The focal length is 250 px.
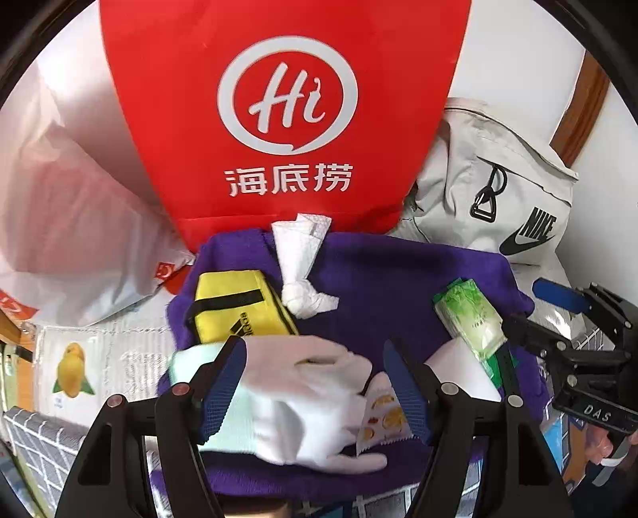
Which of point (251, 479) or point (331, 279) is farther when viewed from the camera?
point (331, 279)

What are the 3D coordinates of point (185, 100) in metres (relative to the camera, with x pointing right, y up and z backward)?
(-0.078, 0.107, -0.104)

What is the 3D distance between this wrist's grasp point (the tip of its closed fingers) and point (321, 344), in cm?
4.2

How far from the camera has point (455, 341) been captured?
0.18 meters

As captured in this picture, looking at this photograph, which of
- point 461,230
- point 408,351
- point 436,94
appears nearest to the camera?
point 408,351

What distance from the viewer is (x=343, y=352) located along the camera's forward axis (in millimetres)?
164

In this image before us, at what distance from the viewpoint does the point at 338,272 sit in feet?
0.76

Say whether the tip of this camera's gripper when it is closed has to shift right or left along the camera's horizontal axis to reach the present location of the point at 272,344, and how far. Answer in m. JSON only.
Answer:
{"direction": "left", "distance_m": 0.029}

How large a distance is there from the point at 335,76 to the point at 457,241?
21.2 centimetres

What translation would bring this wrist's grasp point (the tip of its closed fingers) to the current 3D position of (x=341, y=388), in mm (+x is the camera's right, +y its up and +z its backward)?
(17, -38, -18)

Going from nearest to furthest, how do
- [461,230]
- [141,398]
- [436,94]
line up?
[436,94]
[141,398]
[461,230]

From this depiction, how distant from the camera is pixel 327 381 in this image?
0.15 m

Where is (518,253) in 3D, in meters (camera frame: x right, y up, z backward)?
(0.268, 0.031, -0.239)

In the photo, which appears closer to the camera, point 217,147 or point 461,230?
point 217,147

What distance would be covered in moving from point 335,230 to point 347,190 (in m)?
0.05

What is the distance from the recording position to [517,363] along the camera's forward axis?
7.35 inches

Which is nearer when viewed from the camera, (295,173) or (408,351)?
(408,351)

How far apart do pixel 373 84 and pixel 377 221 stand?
0.14m

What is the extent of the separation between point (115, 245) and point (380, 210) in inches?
9.44

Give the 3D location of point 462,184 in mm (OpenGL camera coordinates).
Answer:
(155, 97, -210)

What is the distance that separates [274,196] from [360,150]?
0.251ft

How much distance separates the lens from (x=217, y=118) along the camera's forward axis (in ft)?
0.40

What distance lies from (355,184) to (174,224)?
169 mm

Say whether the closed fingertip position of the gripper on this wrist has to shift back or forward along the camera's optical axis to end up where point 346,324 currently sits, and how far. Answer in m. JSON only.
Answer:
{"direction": "forward", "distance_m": 0.081}

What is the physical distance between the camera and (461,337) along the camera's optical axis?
181mm

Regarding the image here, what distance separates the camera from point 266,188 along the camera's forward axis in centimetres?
17.9

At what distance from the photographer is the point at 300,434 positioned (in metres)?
0.14
